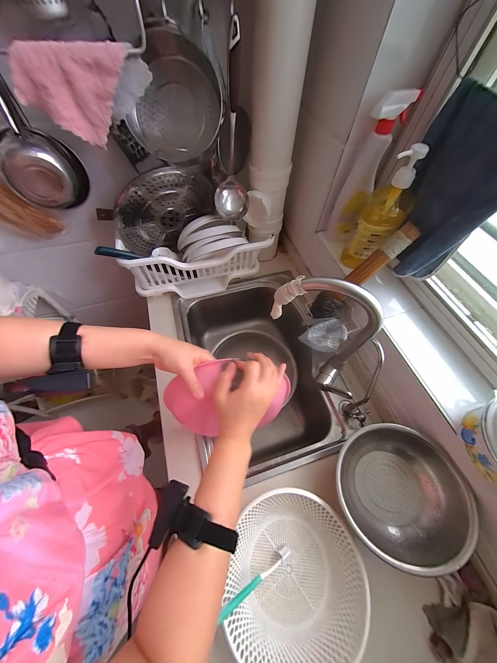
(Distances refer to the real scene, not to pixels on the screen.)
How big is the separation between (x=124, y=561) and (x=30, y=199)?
726 millimetres

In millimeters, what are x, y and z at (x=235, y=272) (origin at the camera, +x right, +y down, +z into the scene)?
(-42, -196, 736)

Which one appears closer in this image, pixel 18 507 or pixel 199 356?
pixel 18 507

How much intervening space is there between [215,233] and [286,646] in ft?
2.87

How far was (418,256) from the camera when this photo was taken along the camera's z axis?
1.553 feet

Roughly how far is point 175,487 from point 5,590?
0.18 m

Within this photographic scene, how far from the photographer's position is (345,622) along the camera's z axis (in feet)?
1.28

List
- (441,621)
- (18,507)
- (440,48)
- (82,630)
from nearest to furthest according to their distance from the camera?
1. (18,507)
2. (82,630)
3. (440,48)
4. (441,621)

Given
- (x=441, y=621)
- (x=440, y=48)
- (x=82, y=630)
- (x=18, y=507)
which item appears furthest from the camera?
(x=441, y=621)

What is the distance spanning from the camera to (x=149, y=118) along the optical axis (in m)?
0.49

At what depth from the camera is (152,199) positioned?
57.9 cm

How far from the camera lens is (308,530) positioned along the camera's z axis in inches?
18.24

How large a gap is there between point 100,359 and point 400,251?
2.038 feet

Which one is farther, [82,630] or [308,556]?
[308,556]

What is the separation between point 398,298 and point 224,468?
1.989 ft

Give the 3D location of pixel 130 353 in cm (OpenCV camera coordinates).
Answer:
(-19.0, 3.6, 35.8)

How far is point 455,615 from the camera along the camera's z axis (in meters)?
0.42

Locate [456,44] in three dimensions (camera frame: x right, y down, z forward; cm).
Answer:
(34.3, -47.2, 36.4)

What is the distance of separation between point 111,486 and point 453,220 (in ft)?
2.55

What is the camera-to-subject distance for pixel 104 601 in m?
0.30

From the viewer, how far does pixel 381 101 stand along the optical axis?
0.40 m

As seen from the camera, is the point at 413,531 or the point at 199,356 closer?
the point at 199,356

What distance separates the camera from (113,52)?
38.4 cm
